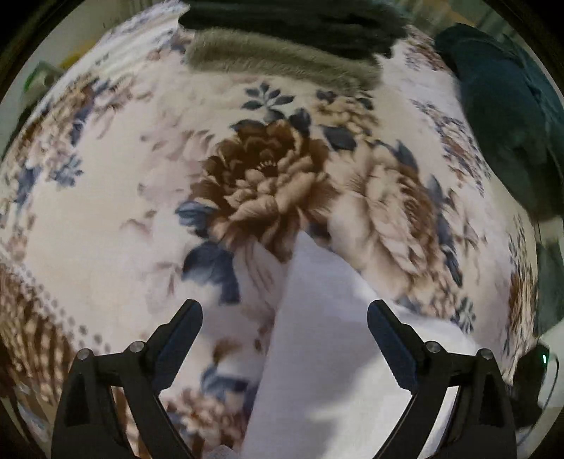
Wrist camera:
1. From where this photo was taken, how far away is pixel (397, 130) in metres? A rough figure will do. Tell me briefly.
Roughly 0.27 m.
2. is pixel (449, 172) behind pixel (349, 206) depth-wise
Yep.
3. dist pixel (239, 103) to pixel (449, 172) in metres? A rough figure will do. Tell me briefly.
Roughly 0.34 m.
4. Tell me which of pixel (159, 305) and pixel (239, 103) is more distant from the lens. Tell me briefly.
Farther: pixel (239, 103)
5. what depth is pixel (373, 76) at
Answer in metres. A rough figure will do. Tell me briefly.
Somewhere near 0.26 m.
6. How far back from the lens is pixel (454, 123) in metres? A rough figure will do. Tell me briefly.
Depth: 0.33 m.
7. how far between pixel (159, 305) and pixel (454, 123)
Answer in metres. A rough figure will do. Tell me briefly.
Around 0.61 m.
8. Pixel (373, 76) from pixel (349, 206), distance in metres? A rough figure will do. Tell me briefly.
Best guess: 0.24 m.
